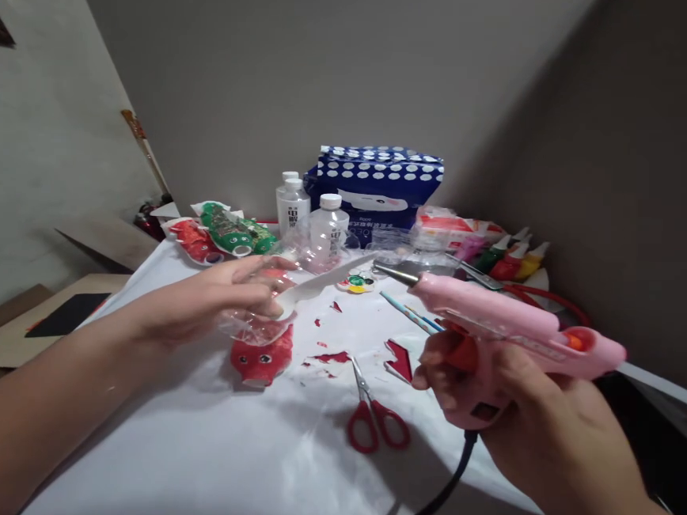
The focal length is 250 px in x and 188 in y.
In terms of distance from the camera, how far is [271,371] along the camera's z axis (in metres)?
0.248

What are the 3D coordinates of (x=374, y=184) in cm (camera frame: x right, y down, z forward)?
(5.3, -16.8, 43.3)

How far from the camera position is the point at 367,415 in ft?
0.848

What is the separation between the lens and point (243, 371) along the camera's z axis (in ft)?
0.792

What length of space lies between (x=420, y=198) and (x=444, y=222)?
112 millimetres

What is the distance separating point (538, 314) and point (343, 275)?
10.5cm

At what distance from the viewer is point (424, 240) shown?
53.1cm

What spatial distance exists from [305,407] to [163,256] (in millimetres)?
466

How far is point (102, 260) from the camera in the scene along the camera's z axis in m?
1.489

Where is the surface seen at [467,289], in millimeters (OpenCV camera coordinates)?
(65, 23, 143)

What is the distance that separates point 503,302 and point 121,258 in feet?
7.085

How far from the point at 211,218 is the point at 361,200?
0.293 meters

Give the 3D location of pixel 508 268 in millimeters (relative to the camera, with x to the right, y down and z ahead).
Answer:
(271, 24, 453)

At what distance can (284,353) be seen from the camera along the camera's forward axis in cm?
26.3

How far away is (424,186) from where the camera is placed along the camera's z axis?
432 millimetres

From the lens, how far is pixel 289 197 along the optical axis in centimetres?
46.5

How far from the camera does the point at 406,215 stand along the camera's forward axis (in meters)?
0.512

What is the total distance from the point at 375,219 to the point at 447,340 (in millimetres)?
391
